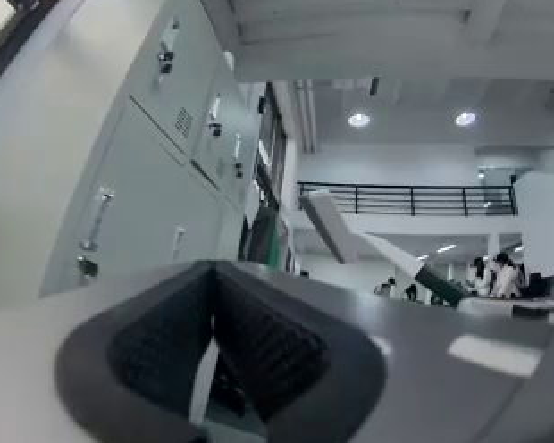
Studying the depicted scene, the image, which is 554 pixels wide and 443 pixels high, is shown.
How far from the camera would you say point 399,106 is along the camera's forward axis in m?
5.018

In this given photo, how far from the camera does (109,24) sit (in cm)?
43.6

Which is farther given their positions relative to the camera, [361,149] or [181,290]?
[361,149]

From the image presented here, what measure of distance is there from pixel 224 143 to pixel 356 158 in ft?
19.629

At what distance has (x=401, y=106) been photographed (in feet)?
16.433

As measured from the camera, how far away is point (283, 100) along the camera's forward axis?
525.8cm

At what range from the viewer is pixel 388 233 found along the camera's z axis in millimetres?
5973

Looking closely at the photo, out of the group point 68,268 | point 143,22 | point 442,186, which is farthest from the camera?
point 442,186

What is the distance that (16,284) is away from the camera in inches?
11.68

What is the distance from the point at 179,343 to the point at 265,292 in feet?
0.118

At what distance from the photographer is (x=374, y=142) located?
603.6cm

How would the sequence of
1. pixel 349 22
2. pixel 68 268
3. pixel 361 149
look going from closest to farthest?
pixel 68 268 < pixel 349 22 < pixel 361 149

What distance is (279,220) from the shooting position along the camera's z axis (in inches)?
81.53

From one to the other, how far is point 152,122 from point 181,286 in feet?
1.567

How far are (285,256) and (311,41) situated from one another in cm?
167.9

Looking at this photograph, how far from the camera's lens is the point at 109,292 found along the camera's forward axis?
77 millimetres

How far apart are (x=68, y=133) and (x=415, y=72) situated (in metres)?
2.191

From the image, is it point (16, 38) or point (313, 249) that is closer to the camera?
point (16, 38)

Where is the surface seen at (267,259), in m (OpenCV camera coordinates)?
(-0.062, 0.256, 1.869)

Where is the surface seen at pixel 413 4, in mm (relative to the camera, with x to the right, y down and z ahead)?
(1065, -1410, 1465)

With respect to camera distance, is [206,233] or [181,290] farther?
[206,233]

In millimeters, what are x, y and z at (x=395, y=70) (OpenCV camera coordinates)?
(927, -1034, 1761)

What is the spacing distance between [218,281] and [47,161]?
45.2 cm
